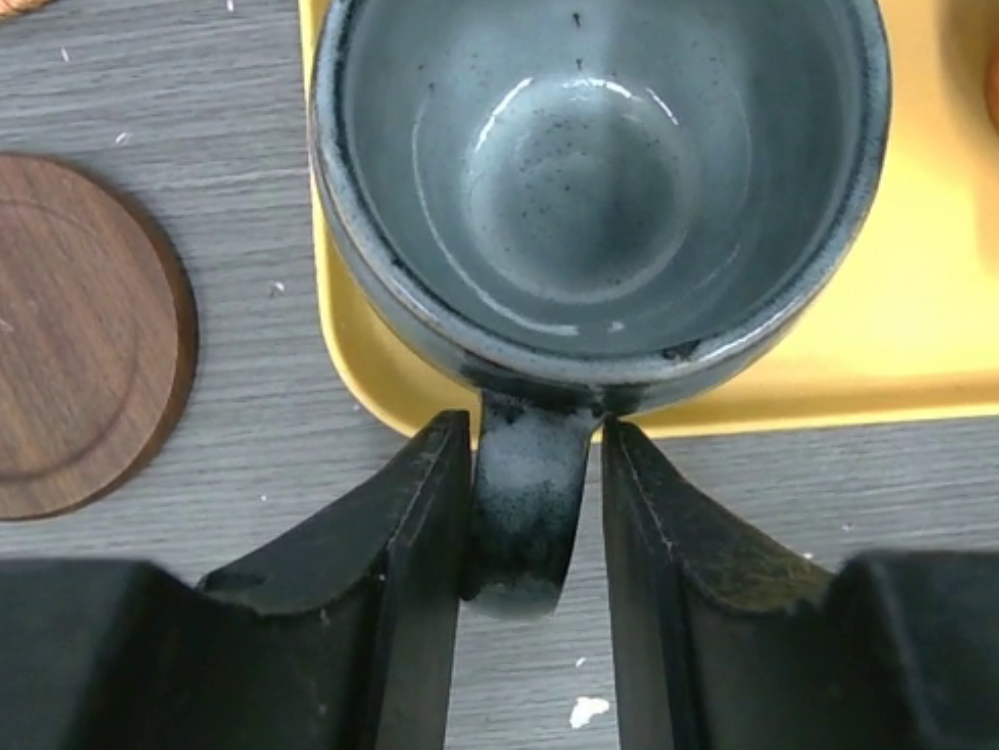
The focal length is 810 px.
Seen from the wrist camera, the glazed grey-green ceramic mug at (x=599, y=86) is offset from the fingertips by 12 mm to the right.
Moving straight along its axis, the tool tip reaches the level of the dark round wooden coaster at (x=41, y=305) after 47 mm.
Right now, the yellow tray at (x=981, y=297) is 122 mm from the gripper tips.
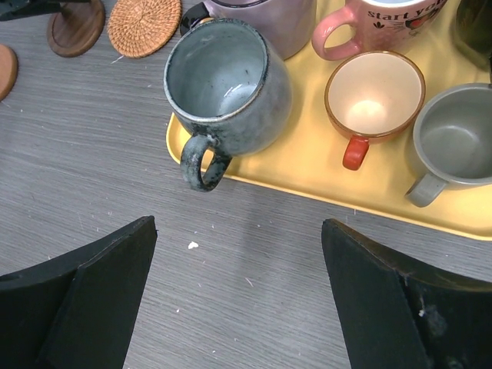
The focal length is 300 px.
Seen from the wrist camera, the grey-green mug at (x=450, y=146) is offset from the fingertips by 162 mm to the right.
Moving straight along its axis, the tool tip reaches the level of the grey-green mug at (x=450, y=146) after 89 mm.
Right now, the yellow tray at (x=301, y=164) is 137 mm from the gripper tips.
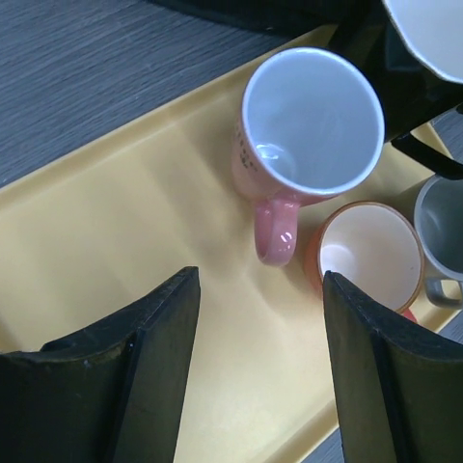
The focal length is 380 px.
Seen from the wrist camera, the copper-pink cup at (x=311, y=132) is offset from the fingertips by 28 mm to the right.
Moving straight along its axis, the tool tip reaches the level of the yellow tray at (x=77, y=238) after 52 mm.
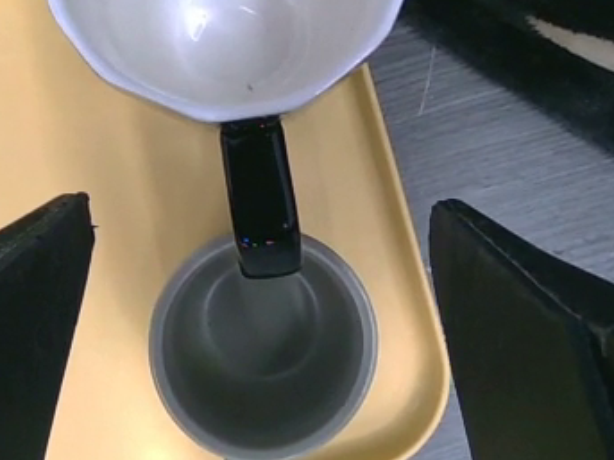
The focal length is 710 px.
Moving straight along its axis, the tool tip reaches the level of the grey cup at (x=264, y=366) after 12 mm.
